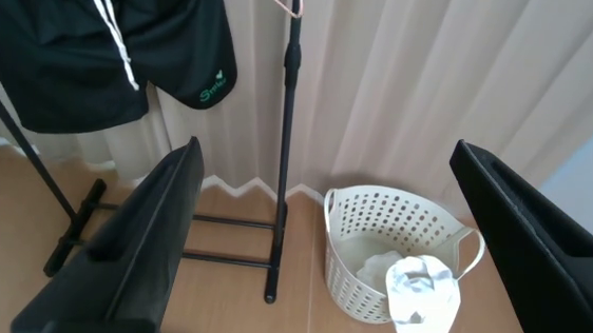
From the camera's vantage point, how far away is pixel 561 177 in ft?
3.96

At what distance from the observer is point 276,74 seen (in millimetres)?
1022

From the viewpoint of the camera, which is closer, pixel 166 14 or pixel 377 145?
pixel 166 14

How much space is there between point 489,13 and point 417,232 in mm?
728

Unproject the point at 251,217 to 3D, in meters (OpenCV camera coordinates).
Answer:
(-0.184, 0.211, 1.399)

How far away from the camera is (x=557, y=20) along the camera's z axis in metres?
0.82

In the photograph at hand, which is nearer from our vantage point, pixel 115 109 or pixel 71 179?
pixel 115 109

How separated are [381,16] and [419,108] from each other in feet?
1.11

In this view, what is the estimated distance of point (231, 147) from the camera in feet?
4.15

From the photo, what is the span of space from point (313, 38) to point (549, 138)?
0.87 m

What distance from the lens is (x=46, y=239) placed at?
1.26 m

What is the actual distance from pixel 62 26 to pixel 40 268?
0.99 metres

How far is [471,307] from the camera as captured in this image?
1.24 meters

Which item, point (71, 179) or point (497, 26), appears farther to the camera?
point (71, 179)

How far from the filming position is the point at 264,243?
132.1 centimetres

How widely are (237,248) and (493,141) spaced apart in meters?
1.00

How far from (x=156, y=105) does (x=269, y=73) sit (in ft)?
1.31

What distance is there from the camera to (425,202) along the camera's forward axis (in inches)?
43.80

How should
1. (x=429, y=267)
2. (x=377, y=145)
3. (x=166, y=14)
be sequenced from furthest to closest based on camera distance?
(x=377, y=145)
(x=429, y=267)
(x=166, y=14)

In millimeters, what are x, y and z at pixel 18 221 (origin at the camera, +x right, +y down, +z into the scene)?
(-1068, 213, 1302)

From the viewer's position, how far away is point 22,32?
1.803 feet

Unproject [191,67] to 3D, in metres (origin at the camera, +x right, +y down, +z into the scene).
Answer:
(-0.246, -0.231, 0.799)

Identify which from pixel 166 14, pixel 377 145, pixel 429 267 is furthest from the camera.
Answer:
pixel 377 145
